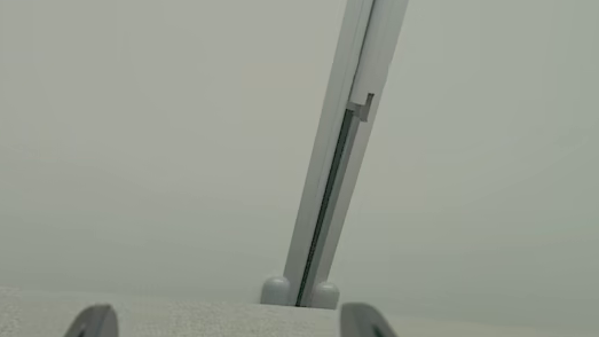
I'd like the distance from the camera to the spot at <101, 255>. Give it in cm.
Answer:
70.8 cm
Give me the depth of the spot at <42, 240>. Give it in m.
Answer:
0.683 m
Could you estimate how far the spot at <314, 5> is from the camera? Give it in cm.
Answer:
68.7 cm
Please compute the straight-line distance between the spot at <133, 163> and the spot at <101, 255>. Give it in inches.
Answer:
5.2 in
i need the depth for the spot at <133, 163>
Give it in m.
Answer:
0.685 m
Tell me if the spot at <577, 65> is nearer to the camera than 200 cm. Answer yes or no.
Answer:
yes
